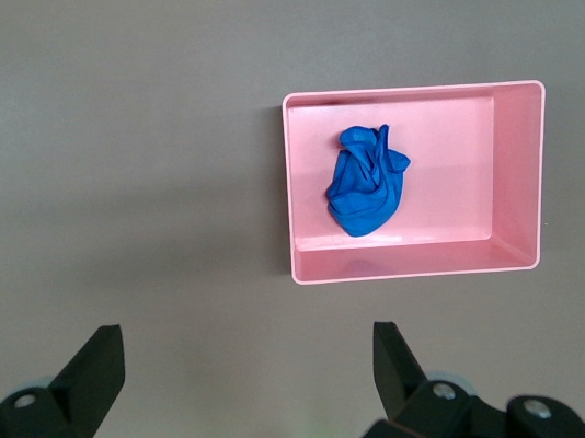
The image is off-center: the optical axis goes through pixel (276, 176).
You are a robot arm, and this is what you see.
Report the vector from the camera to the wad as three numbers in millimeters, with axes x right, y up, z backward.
(123, -13, -582)
